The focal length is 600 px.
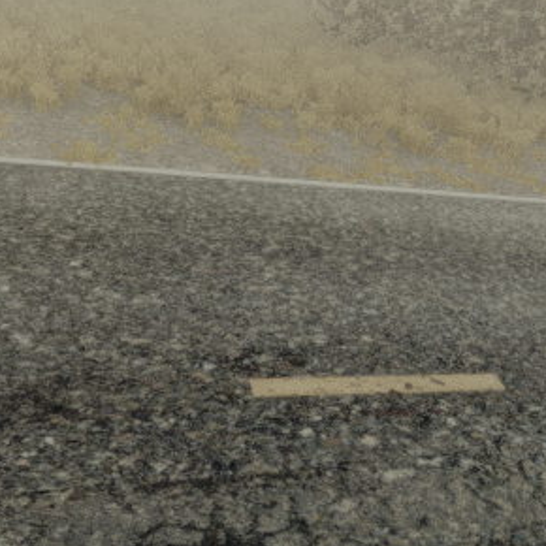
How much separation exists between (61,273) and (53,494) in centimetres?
209

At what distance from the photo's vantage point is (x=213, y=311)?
5242 millimetres

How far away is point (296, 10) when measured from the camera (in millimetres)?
17294

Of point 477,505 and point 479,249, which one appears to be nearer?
point 477,505

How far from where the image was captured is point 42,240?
550 centimetres

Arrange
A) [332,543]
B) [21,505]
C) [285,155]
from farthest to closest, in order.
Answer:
[285,155] → [332,543] → [21,505]

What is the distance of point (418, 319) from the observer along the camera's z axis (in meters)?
5.88

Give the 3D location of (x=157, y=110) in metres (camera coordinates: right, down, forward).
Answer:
(-1.84, -2.60, 9.20)

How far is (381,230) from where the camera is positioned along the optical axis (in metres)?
7.24

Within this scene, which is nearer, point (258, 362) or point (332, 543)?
point (332, 543)

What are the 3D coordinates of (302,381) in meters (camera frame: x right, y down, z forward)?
(0.21, 0.81, 4.83)

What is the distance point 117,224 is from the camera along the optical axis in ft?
19.8

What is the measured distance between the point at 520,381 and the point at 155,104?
6712mm

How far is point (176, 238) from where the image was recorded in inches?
239

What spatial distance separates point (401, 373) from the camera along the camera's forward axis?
5.18 metres

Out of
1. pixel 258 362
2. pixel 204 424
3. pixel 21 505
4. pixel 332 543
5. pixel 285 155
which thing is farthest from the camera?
pixel 285 155

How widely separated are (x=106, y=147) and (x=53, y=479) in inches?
204

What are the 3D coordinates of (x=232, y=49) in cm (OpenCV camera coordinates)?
(-87, -478, 1236)

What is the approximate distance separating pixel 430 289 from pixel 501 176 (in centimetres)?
484

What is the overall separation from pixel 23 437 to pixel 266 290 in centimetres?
254

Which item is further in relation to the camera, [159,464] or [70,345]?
[70,345]

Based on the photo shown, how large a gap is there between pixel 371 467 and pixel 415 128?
7.71 meters

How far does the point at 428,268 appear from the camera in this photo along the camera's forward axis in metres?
6.72
